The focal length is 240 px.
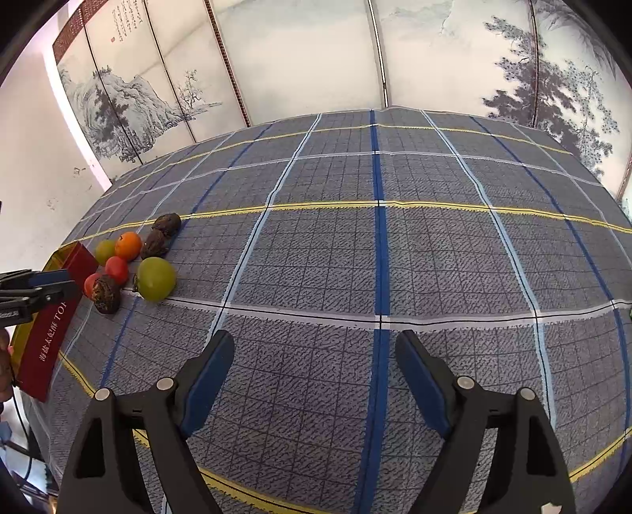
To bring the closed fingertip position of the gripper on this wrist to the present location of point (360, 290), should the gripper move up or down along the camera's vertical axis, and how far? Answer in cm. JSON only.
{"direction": "up", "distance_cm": 2.3}

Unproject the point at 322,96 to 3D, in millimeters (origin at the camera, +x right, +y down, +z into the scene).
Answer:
(26, -557, 645)

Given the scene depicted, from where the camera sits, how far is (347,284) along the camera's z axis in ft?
0.49

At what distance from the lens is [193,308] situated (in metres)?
0.16

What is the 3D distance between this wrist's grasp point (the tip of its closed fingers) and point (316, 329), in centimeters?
0.5

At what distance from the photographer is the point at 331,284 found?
153mm

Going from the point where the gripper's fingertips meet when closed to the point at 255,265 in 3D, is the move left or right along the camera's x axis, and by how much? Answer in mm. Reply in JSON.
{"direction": "left", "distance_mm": 45}

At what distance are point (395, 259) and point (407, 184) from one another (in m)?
0.10

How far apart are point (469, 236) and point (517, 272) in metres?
0.05

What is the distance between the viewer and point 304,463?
87mm

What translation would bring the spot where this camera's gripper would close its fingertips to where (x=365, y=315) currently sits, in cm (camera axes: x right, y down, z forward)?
(2.7, -1.0, 0.4)

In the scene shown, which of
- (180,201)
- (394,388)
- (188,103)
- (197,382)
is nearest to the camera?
(197,382)

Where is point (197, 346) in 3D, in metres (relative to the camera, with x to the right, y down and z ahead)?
(-0.077, 0.051, 0.141)

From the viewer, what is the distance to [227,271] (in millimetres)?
180

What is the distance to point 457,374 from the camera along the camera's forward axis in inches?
3.86

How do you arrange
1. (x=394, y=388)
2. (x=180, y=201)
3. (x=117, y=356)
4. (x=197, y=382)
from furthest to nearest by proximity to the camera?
(x=180, y=201)
(x=117, y=356)
(x=394, y=388)
(x=197, y=382)

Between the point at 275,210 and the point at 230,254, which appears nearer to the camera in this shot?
the point at 230,254

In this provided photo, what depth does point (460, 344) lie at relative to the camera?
10.7cm

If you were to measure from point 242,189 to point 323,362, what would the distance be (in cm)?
21.9

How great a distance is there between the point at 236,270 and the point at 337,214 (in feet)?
0.30

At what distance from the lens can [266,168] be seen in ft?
0.94

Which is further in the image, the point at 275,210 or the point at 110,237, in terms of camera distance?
the point at 110,237

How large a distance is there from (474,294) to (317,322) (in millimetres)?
97

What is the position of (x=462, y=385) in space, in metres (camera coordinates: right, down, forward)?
(0.051, 0.041, 0.066)

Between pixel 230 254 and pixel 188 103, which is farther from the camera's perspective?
pixel 188 103

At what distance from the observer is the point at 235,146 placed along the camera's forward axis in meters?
0.40

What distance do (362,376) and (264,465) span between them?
0.07 metres
